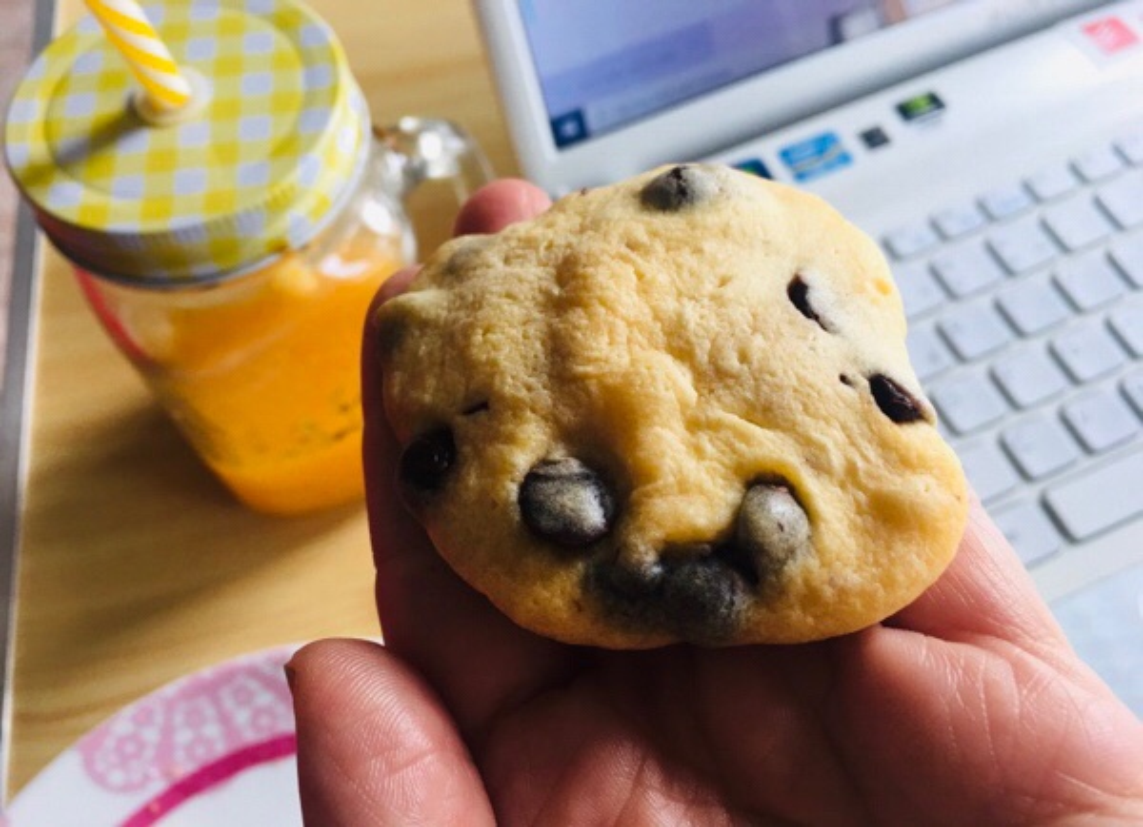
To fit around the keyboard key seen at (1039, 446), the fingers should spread 1.4 cm.
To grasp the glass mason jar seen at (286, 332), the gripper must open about 7.1 cm.
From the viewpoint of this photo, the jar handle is 33.0 cm away.
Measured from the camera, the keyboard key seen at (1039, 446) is 29.8 cm away.
